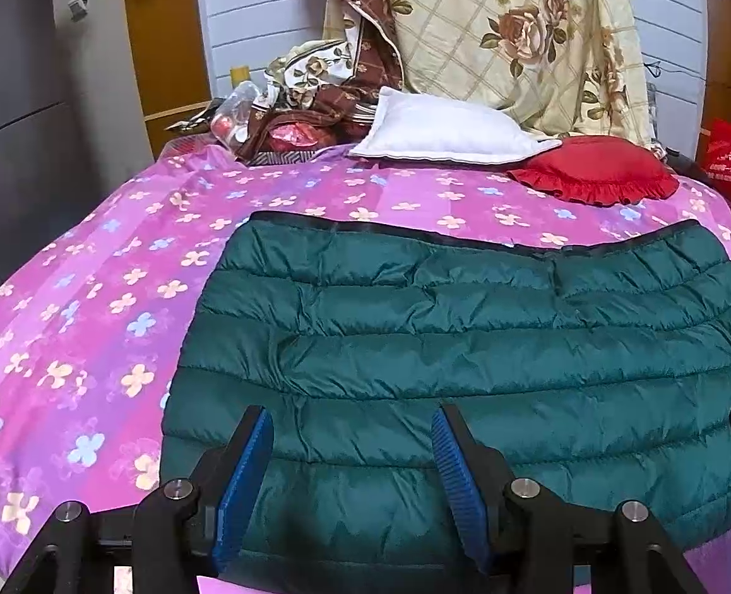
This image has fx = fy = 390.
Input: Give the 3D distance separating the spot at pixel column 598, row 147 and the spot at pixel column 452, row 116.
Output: 32.5 cm
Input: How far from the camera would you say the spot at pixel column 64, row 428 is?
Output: 26.8 cm
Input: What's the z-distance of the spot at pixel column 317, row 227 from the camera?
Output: 26.7 cm
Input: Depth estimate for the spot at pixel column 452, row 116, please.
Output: 77.7 cm
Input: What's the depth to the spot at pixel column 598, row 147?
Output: 65.0 cm
